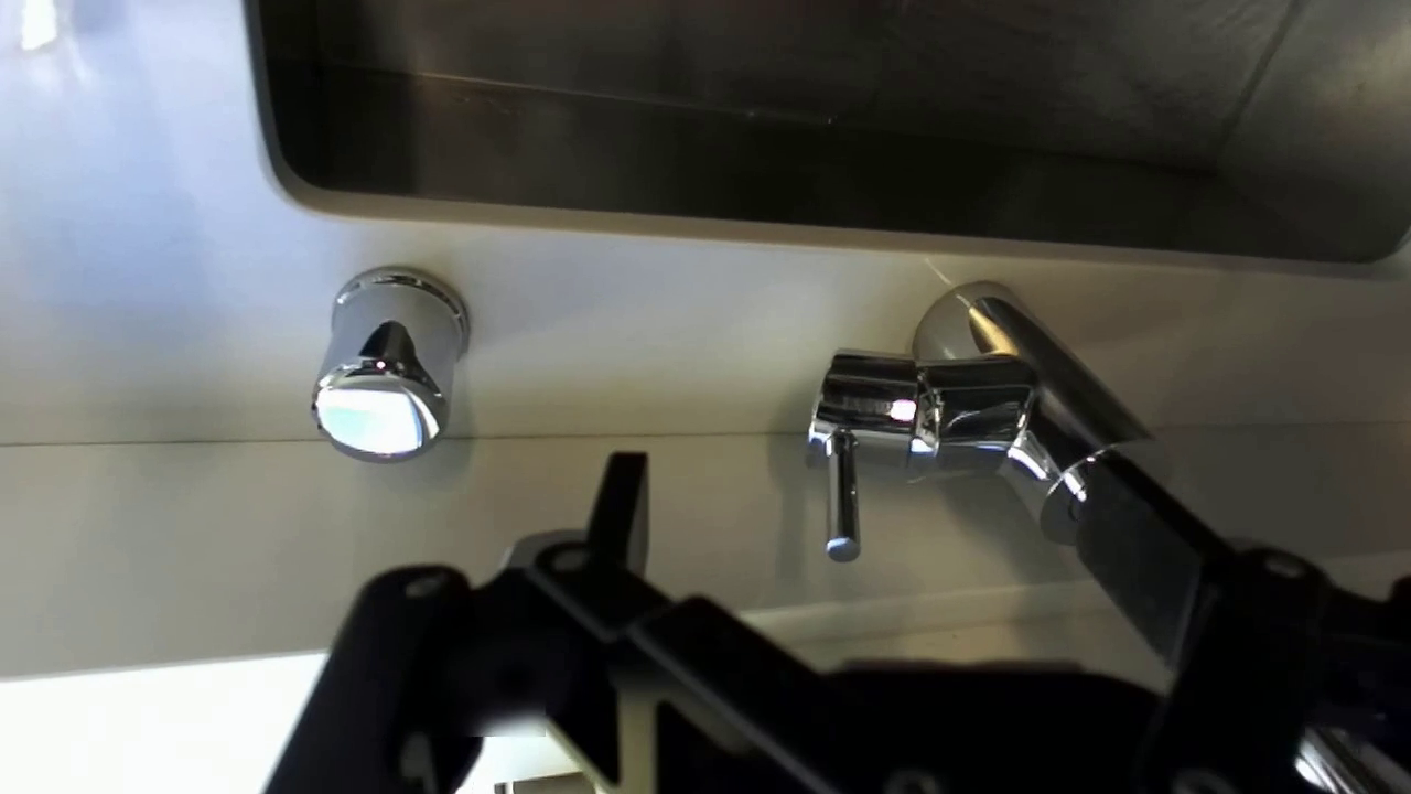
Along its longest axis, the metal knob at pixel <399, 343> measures 6.9 centimetres.
